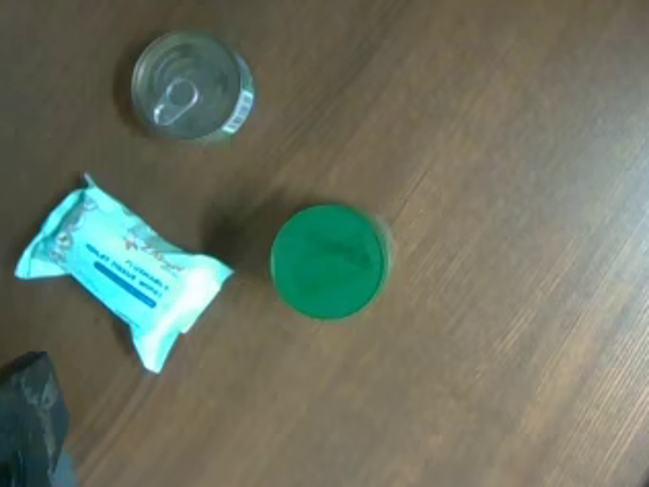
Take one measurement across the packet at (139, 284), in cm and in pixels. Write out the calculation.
Actual size ≈ 12.3 cm
Edges: (48, 219), (192, 322)
Size in pixels = √((192 - 48)² + (322 - 219)²) = 177 px
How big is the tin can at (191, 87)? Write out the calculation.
Actual size ≈ 8.0 cm
Edges: (132, 87), (253, 87)
Size in pixels = 253 - 132 = 121 px
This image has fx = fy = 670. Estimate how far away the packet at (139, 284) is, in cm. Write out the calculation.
Depth = focal length · actual size / size in pixels = 670 · 12.3 / 177 = 46.6 cm
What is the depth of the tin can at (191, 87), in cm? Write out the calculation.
Depth = focal length · actual size / size in pixels = 670 · 8.0 / 121 = 44.3 cm
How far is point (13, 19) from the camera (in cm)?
48.9
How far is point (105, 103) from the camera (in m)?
0.480
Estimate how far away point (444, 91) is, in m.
0.468
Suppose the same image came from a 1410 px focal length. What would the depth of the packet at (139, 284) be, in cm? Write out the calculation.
Depth = focal length · actual size / size in pixels = 1410 · 12.3 / 177 = 98.0 cm
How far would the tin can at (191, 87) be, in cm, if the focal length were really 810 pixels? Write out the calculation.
Depth = focal length · actual size / size in pixels = 810 · 8.0 / 121 = 53.6 cm
